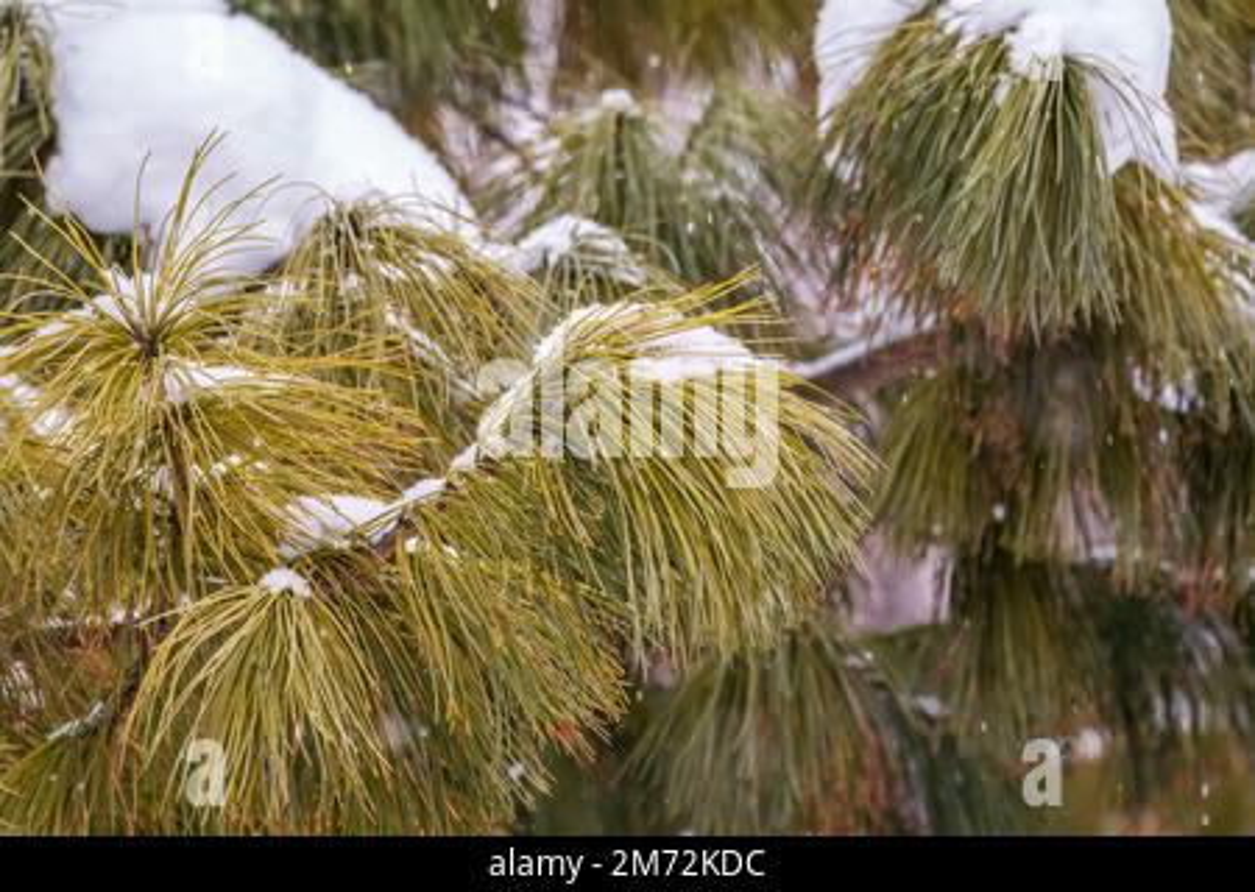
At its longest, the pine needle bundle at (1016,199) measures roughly 0.22 m.
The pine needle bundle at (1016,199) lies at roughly 1.36 m from the camera.
